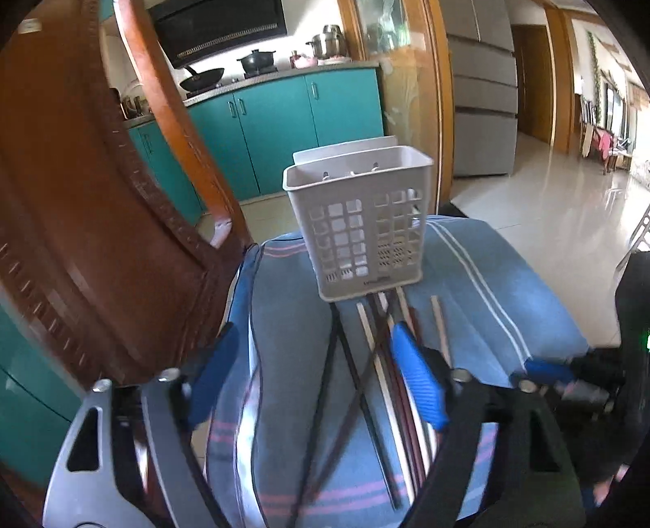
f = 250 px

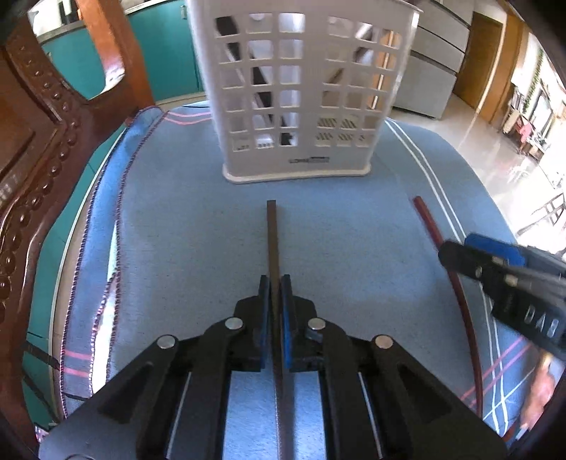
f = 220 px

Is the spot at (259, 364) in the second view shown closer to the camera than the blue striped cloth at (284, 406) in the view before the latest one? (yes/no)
Yes.

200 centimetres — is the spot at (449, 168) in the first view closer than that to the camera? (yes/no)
Yes.

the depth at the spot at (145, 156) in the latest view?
18.4 centimetres.

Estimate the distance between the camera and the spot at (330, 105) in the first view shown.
122.0 centimetres.

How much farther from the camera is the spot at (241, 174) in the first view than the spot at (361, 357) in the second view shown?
134.4 centimetres.

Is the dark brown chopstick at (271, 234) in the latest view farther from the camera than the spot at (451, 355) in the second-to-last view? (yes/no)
No.

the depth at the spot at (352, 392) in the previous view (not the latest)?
23.4 centimetres.

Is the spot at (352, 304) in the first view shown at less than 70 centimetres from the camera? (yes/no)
Yes.

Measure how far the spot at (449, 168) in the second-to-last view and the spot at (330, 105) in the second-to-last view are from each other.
75.0 centimetres.

